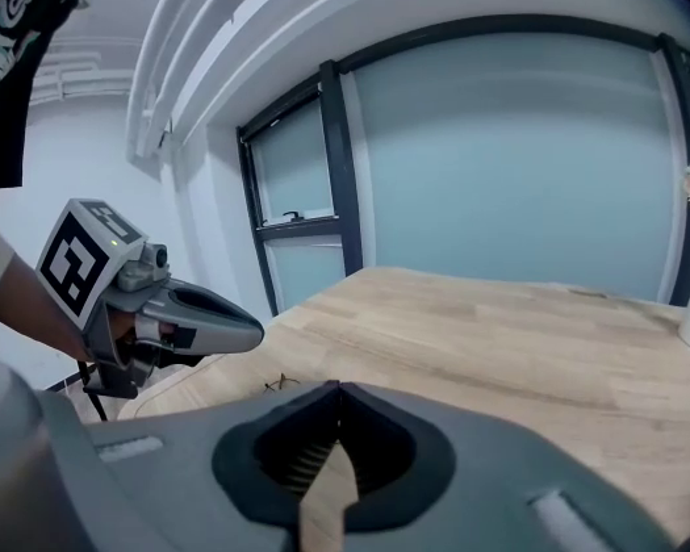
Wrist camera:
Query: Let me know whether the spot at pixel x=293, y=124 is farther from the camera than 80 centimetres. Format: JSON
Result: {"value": true}
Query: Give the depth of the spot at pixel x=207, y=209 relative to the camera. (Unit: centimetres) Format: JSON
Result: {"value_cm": 149.1}
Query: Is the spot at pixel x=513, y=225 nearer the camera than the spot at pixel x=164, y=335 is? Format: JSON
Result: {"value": false}
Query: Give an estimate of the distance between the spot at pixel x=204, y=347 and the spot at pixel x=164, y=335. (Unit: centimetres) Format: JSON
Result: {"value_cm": 3.4}
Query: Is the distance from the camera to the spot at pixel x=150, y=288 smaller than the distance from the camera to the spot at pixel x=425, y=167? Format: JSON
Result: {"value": true}
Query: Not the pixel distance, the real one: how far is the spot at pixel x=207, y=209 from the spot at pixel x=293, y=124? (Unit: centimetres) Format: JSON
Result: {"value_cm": 102.9}
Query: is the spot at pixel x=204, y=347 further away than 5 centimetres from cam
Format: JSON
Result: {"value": true}
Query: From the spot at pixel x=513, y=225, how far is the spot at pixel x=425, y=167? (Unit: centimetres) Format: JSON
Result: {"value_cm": 48.6}
